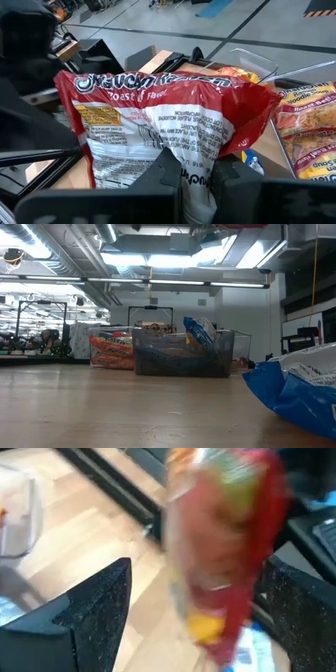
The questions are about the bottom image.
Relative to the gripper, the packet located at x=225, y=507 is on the right.
